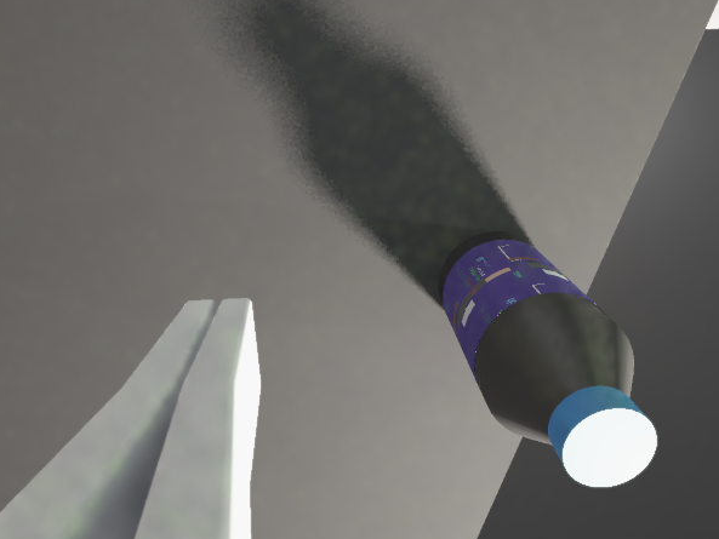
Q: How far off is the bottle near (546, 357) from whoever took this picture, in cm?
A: The depth is 19.9 centimeters.
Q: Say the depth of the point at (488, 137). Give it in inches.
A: 11.2 inches, roughly.
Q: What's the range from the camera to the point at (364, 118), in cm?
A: The point at (364, 118) sits about 28.0 centimeters away.
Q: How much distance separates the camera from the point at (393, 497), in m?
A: 0.361 meters.
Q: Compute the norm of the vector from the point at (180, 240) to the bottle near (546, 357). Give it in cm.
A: approx 19.2 centimeters
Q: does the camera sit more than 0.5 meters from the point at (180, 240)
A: No
